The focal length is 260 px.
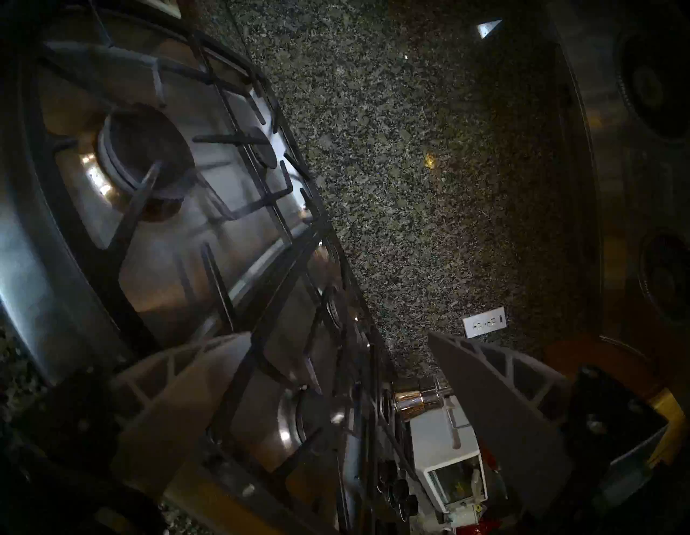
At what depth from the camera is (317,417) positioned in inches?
10.31

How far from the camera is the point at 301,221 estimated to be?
1.331ft

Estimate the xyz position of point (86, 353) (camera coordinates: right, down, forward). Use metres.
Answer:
(-0.120, 0.042, 0.102)

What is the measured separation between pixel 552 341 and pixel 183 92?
0.983m

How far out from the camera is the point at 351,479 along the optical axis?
28.0 centimetres

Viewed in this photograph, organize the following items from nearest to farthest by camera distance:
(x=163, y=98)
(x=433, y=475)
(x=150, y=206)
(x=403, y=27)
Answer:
1. (x=150, y=206)
2. (x=163, y=98)
3. (x=403, y=27)
4. (x=433, y=475)

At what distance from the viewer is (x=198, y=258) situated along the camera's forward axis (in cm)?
17.8

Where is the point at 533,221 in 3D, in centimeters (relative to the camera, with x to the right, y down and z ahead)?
(45.2, -10.2, 56.6)

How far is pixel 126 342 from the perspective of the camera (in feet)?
0.360

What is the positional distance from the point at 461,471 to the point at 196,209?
2.973ft

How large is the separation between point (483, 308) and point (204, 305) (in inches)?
27.22

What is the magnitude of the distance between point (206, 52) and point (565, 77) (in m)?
0.652

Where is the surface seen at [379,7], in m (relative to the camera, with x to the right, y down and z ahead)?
(0.077, -0.513, 0.434)

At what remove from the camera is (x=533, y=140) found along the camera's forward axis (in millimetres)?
498

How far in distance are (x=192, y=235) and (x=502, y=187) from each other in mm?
612

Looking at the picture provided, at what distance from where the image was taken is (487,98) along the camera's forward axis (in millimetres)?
480

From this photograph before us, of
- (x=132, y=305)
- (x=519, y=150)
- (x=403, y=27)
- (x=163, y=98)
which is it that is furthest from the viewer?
(x=519, y=150)

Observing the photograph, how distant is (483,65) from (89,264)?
0.671 m

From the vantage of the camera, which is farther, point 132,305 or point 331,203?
point 331,203

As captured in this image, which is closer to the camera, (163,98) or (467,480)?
(163,98)

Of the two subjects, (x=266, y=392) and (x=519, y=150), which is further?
(x=519, y=150)

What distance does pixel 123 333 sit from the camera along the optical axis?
109 millimetres

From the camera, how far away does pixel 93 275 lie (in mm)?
101
